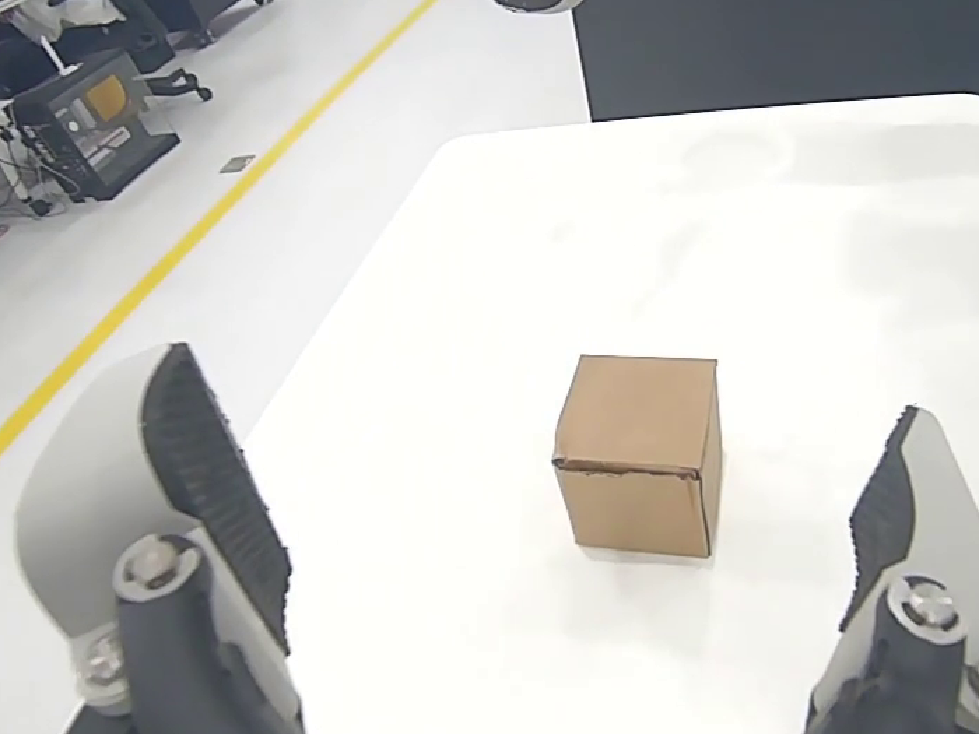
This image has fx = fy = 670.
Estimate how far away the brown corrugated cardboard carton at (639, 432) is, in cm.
38.9
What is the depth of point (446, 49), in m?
2.99
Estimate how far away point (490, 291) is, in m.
0.60
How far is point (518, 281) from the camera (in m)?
0.60
